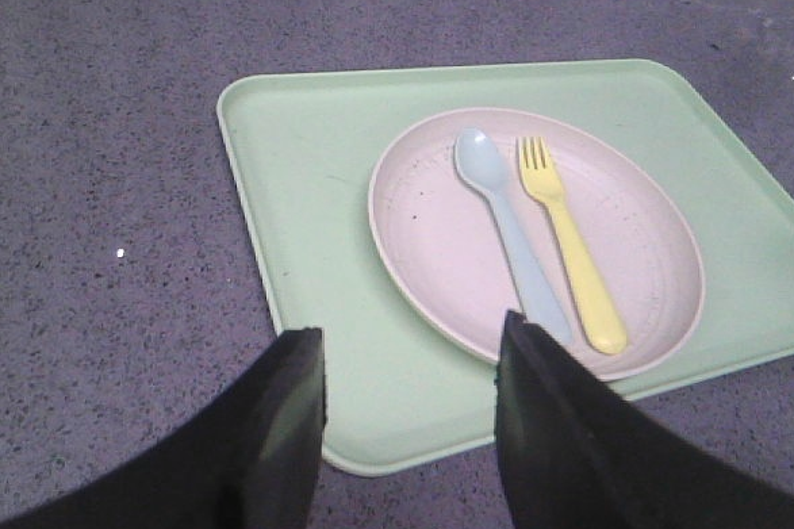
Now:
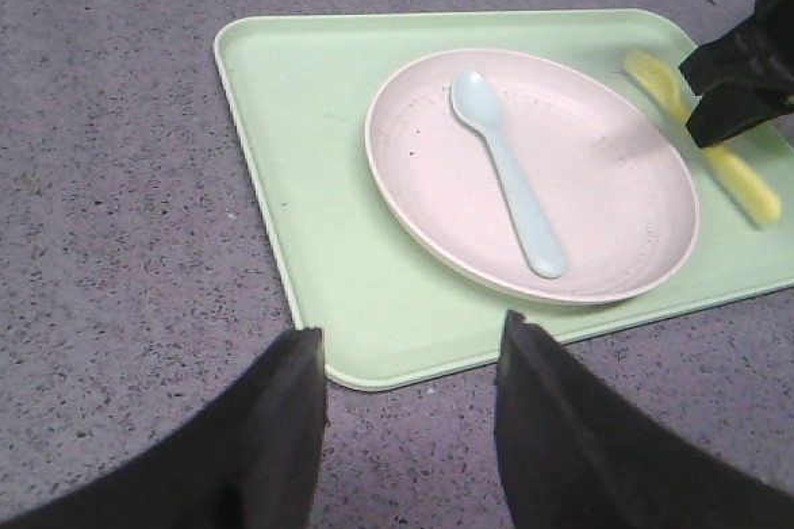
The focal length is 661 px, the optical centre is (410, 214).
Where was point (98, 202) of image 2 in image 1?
[98, 274]
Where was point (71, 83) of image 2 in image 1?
[72, 147]
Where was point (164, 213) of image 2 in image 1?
[165, 285]
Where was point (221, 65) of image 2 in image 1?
[223, 126]
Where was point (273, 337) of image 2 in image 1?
hidden
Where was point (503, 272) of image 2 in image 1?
hidden
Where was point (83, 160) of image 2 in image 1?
[83, 229]
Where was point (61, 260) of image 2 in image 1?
[60, 338]
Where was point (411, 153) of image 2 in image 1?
[414, 217]
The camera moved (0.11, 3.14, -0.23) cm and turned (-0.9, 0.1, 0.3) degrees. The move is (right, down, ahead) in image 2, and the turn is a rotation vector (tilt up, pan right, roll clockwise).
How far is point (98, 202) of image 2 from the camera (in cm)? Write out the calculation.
In image 1: (98, 274)
Lens distortion: small
Corrected for the turn = (98, 274) rotated by (0.9, -0.1, -0.3) degrees = (97, 265)
Disparity in y = 265 − 202 = 63 px
Pixels from centre = 265 − 214 = 51 px
Depth = (focal length × move down − pixels from centre × move ahead) ÷ disparity = (661 × 3.14 − 51 × (-0.23)) ÷ 63 = (2075.54 − (-11.73)) ÷ 63 = 2087.27 ÷ 63 = 33.1 cm
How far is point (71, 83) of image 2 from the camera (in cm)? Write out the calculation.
In image 1: (72, 147)
Lens distortion: small
Corrected for the turn = (72, 147) rotated by (0.9, -0.1, -0.3) degrees = (70, 138)
Disparity in y = 138 − 83 = 55 px
Pixels from centre = 138 − 214 = -76 px
Depth = (focal length × move down − pixels from centre × move ahead) ÷ disparity = (661 × 3.14 − (-76) × (-0.23)) ÷ 55 = (2075.54 − 17.48) ÷ 55 = 2058.06 ÷ 55 = 37.4 cm
